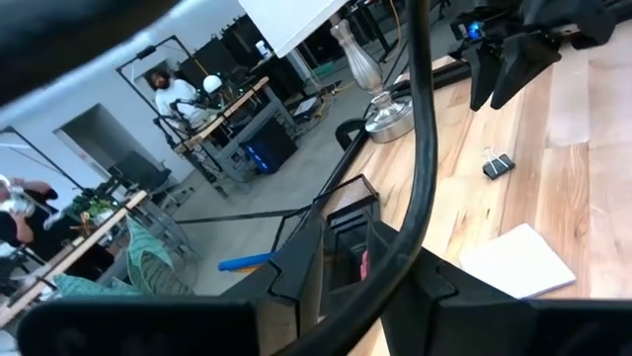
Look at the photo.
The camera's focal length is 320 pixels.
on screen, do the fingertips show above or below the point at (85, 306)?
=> Above
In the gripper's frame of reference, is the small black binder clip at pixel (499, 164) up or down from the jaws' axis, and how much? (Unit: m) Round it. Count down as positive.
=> 0.07
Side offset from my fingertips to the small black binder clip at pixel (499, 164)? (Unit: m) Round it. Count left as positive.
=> -0.22
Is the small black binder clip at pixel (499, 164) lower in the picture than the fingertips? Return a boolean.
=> False
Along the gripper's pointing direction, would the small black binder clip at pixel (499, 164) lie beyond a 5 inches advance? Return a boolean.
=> True
